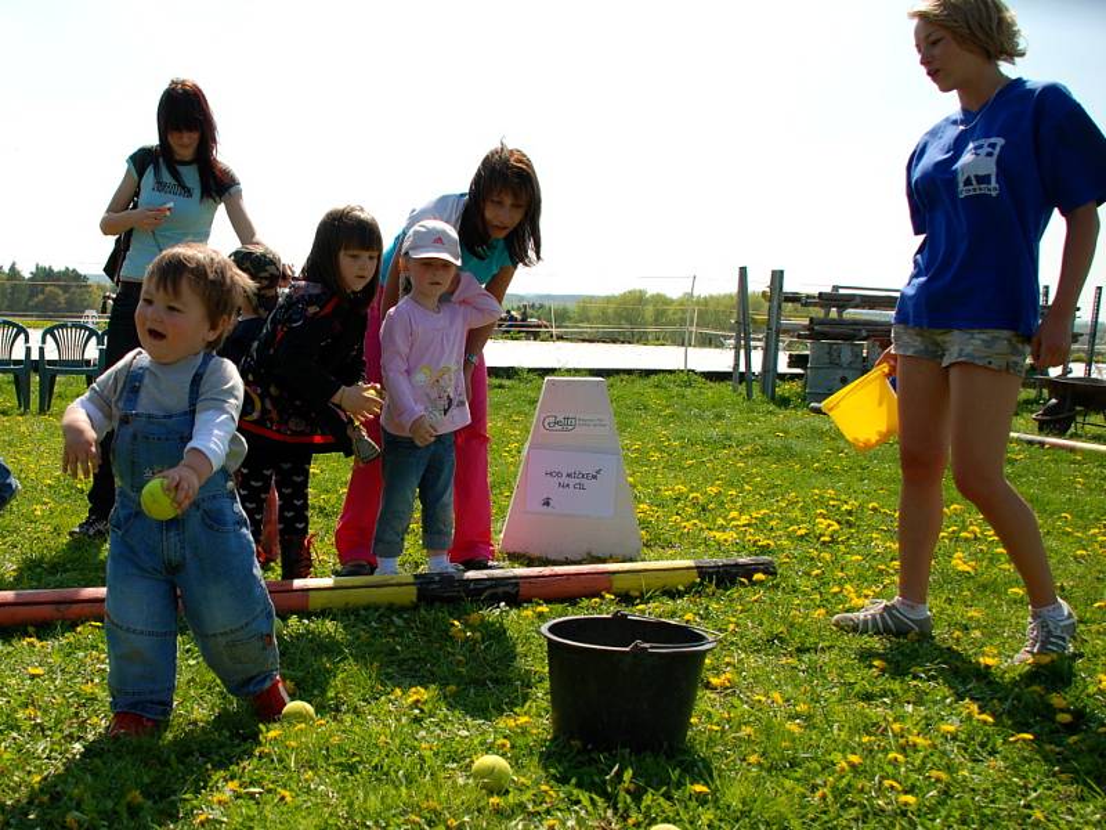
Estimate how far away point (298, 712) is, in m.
3.105
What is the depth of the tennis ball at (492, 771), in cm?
270.5
